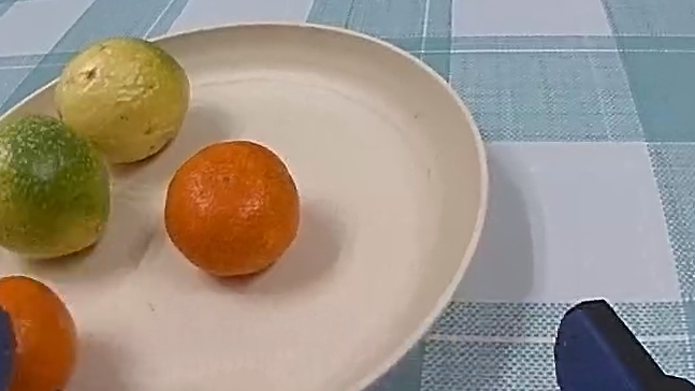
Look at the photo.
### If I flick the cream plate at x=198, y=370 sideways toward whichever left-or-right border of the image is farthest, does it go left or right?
right

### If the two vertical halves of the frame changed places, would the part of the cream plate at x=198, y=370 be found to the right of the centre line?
yes

